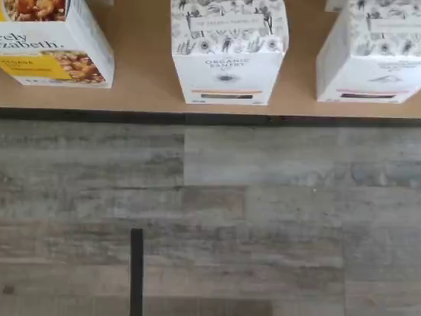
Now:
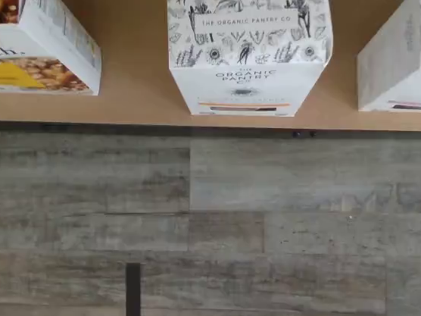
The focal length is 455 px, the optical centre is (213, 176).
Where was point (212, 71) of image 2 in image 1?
[203, 59]
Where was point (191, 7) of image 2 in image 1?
[188, 12]
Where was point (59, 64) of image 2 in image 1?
[87, 57]
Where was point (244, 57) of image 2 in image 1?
[226, 47]
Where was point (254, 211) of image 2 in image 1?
[236, 186]
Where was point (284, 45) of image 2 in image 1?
[254, 40]
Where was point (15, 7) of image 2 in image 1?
[63, 10]
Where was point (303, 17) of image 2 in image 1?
[267, 20]
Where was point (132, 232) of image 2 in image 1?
[136, 203]
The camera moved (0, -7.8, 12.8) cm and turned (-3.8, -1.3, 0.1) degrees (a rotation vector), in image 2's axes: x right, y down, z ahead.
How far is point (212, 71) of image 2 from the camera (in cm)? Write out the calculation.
Match in image 1: (203, 59)
Lens distortion: small
Corrected for the turn = (203, 59) rotated by (3.8, 1.3, -0.1) degrees = (213, 26)
Disparity in y = 26 - 71 = -45 px
Pixels from centre = 26 - 176 = -150 px
Depth = (focal length * move down - pixels from centre * move ahead) / disparity = (455 * (-7.8) - (-150) * 12.8) / (-45) = (-3549 - (-1920)) / (-45) = -1629 / (-45) = 36.2 cm
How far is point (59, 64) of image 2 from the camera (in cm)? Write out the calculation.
Match in image 1: (87, 57)
Lens distortion: small
Corrected for the turn = (87, 57) rotated by (3.8, 1.3, -0.1) degrees = (95, 25)
Disparity in y = 25 - 64 = -39 px
Pixels from centre = 25 - 176 = -151 px
Depth = (focal length * move down - pixels from centre * move ahead) / disparity = (455 * (-7.8) - (-151) * 12.8) / (-39) = (-3549 - (-1932.8)) / (-39) = -1616.2 / (-39) = 41.4 cm
